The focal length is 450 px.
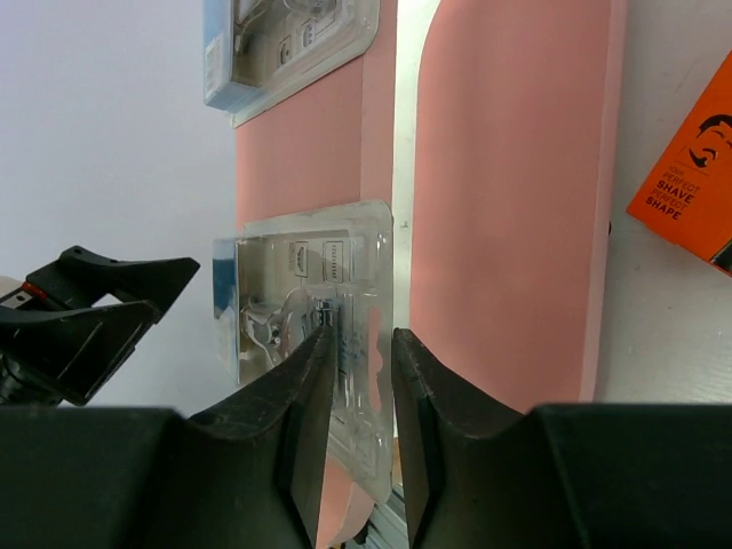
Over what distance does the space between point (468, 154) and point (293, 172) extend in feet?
0.567

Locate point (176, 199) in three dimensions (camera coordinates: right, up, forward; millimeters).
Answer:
(-316, 124, 757)

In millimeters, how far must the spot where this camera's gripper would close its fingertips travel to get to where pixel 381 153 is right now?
73

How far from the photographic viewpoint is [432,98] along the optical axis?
0.386m

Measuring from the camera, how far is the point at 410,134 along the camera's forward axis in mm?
461

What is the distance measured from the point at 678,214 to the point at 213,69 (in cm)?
27.9

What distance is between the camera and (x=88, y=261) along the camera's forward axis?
384 millimetres

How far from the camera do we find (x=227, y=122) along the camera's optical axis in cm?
78.7

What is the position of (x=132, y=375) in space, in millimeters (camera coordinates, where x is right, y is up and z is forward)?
(-392, -174, 757)

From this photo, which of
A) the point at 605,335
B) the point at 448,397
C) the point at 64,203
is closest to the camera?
the point at 448,397

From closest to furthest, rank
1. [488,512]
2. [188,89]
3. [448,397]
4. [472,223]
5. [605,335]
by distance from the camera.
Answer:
[488,512] → [448,397] → [605,335] → [472,223] → [188,89]

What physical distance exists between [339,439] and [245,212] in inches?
7.37

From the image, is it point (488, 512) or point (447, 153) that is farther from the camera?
point (447, 153)

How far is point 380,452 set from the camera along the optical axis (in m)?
0.161

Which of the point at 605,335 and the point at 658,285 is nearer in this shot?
the point at 658,285

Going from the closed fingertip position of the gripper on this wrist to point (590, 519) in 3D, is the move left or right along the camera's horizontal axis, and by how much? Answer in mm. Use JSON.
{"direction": "right", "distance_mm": 17}

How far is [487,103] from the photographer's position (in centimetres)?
33.3

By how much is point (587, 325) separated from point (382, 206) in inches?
7.01

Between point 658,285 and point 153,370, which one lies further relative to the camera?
point 153,370

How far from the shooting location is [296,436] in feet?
0.245

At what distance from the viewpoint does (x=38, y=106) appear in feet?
2.113

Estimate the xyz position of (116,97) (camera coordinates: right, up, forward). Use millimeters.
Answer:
(-385, 272, 693)

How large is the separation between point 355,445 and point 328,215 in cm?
9.4

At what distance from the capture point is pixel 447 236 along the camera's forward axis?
14.81 inches

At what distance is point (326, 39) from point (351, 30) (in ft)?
0.063

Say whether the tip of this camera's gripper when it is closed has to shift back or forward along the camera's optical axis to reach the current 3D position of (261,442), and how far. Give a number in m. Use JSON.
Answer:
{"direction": "back", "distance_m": 0.095}

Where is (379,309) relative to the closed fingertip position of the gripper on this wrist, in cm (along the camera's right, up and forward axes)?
(0.8, 0.6, 0.9)
